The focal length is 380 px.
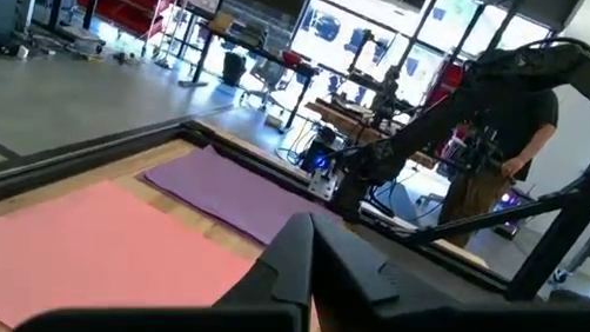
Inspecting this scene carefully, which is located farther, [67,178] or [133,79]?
[133,79]

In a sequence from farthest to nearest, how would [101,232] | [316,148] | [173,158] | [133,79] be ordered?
[133,79] → [316,148] → [173,158] → [101,232]

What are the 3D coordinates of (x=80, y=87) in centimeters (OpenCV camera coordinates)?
(-177.2, -64.6, 305.7)

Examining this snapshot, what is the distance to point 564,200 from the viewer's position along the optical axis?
0.661 m

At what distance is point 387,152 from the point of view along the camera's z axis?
700 millimetres

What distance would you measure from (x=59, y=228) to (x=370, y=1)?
4192 millimetres

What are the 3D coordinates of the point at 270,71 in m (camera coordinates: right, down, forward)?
(-0.269, -1.043, 4.191)

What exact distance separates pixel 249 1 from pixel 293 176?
12.965ft

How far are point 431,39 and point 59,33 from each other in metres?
3.872

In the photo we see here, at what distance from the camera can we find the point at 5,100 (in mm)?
2308

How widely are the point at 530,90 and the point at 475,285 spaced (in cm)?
38.8

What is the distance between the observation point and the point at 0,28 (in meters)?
3.011

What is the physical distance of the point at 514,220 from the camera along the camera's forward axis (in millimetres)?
695

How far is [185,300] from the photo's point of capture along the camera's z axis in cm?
37.8

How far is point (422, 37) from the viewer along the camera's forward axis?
400.2 cm

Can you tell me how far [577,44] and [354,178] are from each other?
396 millimetres

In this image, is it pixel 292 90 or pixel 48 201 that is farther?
pixel 292 90

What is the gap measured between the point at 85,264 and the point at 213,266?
140 mm

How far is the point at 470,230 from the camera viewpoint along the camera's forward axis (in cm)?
71.7

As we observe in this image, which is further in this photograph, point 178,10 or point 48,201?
point 178,10

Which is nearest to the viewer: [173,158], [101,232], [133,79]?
[101,232]

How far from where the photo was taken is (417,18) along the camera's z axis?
3.975 metres

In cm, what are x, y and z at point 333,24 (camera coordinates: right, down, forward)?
(41.1, -153.6, 414.0)
